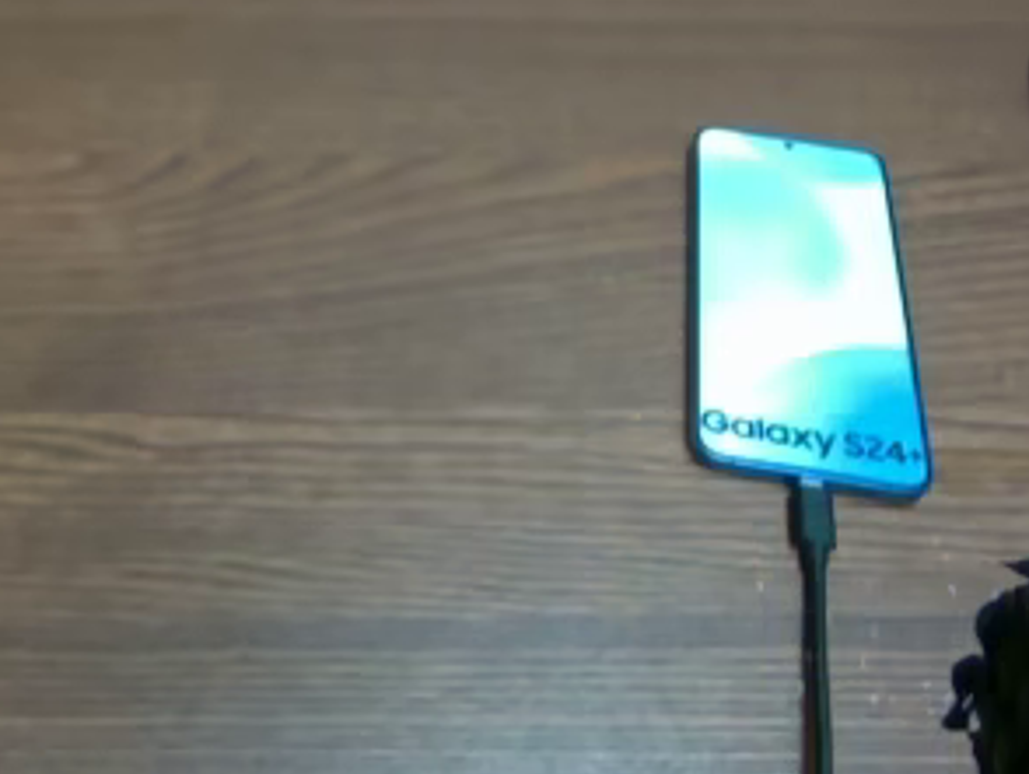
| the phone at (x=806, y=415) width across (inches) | 3 |
